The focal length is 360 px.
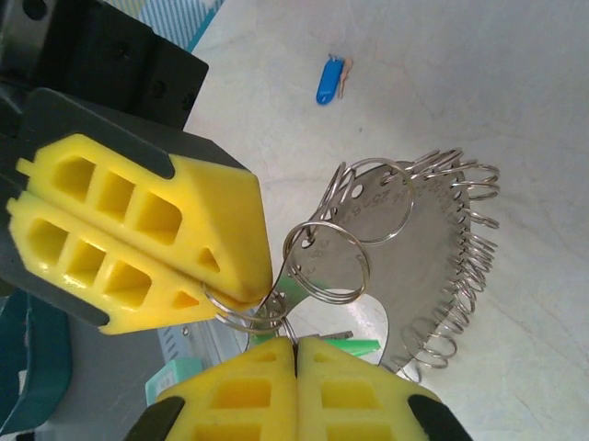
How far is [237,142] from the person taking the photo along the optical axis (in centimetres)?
42.5

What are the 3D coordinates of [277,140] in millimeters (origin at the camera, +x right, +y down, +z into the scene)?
(-13, -86, 379)

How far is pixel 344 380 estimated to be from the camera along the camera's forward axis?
0.230ft

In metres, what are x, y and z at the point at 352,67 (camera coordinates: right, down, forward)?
(0.058, -0.144, 0.335)

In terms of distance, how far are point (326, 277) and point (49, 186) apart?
0.08 metres

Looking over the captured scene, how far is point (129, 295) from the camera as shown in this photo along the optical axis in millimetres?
93

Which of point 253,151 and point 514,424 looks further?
point 253,151

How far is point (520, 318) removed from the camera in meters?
0.20

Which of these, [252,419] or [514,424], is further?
[514,424]

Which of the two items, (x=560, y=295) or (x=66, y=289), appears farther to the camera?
(x=560, y=295)

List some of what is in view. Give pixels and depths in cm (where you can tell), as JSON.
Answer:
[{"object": "keyring", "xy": [466, 277]}, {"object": "green key", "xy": [354, 346]}, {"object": "flat metal tag", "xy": [414, 240]}, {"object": "blue key", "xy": [328, 80], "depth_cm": 34.3}]

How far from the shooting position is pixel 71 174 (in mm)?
90

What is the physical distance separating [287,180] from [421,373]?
0.20 m

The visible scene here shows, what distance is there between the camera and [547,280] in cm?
20.0

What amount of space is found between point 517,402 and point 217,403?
199 mm

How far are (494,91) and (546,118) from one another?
3.9 cm

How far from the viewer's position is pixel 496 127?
0.24 m

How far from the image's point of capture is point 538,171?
215mm
